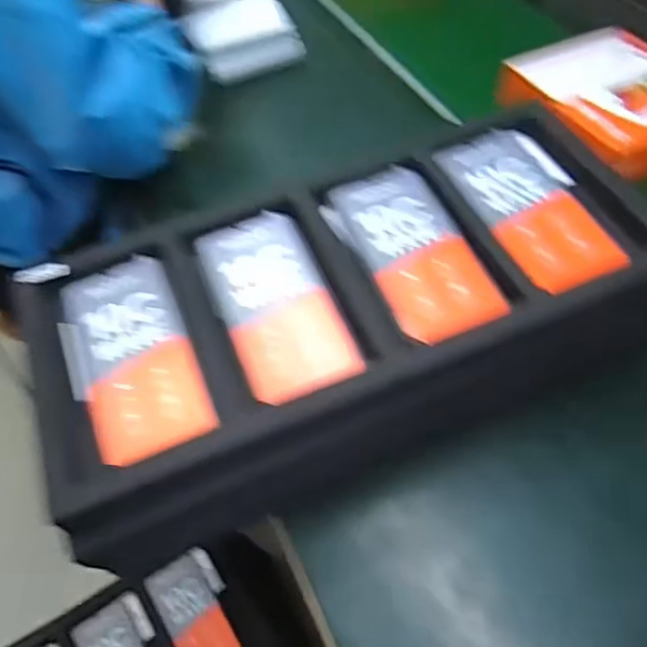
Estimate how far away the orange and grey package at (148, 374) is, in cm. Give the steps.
Edge pixels: (96, 273), (162, 451)
Real span ≈ 14.2 cm
Apparent span = sqrt((162 - 96)^2 + (451 - 273)^2) = 190 px
Focal length ≈ 620 px
Depth = focal length * real span / apparent span = 620 * 14.2 / 190 = 46.3 cm
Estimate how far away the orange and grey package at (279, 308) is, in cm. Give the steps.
Edge pixels: (242, 220), (315, 392)
Real span ≈ 14.4 cm
Apparent span = sqrt((315 - 242)^2 + (392 - 220)^2) = 187 px
Depth = focal length * real span / apparent span = 620 * 14.4 / 187 = 47.7 cm
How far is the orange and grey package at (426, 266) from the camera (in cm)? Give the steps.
Edge pixels: (361, 180), (466, 331)
Real span ≈ 14.8 cm
Apparent span = sqrt((466 - 361)^2 + (331 - 180)^2) = 184 px
Depth = focal length * real span / apparent span = 620 * 14.8 / 184 = 49.9 cm
